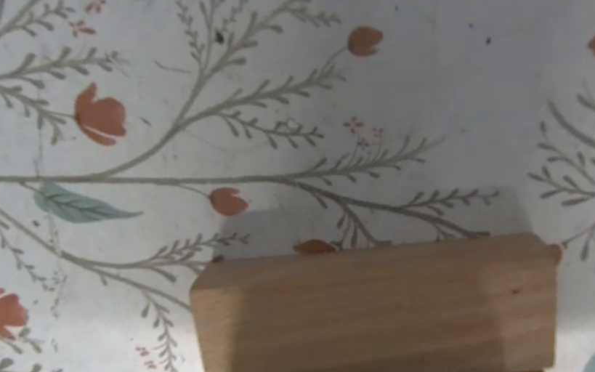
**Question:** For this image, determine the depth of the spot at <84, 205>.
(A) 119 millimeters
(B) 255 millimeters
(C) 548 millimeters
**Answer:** A

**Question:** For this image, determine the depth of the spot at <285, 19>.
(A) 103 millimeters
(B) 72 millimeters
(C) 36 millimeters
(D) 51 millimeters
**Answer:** A

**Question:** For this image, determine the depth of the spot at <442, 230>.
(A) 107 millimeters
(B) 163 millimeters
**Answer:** A

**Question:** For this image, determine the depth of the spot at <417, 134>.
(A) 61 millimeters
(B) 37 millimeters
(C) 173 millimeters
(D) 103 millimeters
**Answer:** D

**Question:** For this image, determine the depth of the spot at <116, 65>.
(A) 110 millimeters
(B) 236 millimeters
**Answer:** A

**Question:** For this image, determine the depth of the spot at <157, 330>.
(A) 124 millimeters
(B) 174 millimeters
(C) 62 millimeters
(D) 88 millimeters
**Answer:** A

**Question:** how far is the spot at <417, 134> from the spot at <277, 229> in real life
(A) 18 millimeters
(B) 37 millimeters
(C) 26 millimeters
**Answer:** B

